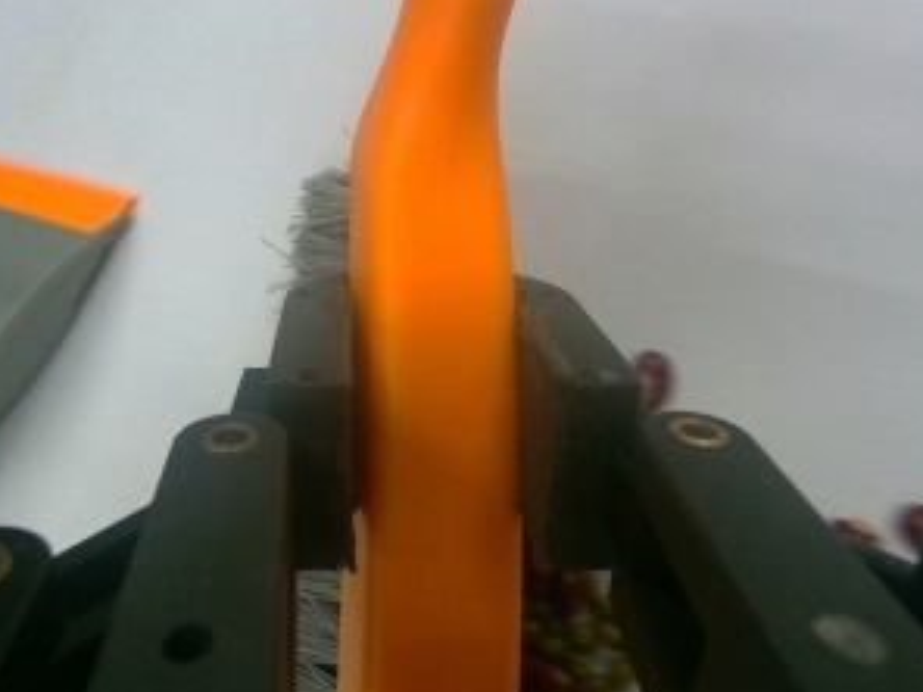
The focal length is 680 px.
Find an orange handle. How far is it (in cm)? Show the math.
Location: (431, 596)
Endpoints: (358, 339), (514, 340)
Size in the image = sqrt((514 - 358)^2 + (340 - 339)^2) = 156 px
True size: about 2.0 cm
Distance = focal length * true size / size in the image = 680 * 2.0 / 156 = 8.7 cm
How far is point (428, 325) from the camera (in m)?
0.085
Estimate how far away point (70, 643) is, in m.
0.061
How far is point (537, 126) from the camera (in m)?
0.157
